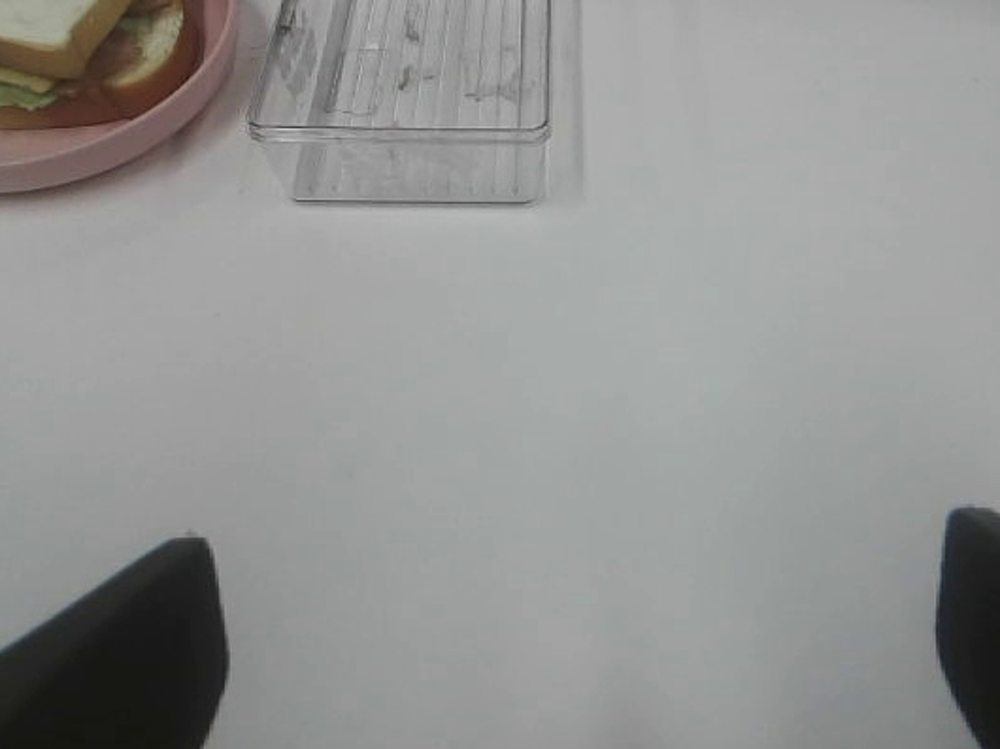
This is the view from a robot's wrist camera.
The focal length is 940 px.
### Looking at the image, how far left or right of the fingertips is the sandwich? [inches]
Left 8.8 in.

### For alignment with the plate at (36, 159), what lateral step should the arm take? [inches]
Left 9.0 in.

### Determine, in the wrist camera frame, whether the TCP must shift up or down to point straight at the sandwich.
Up.

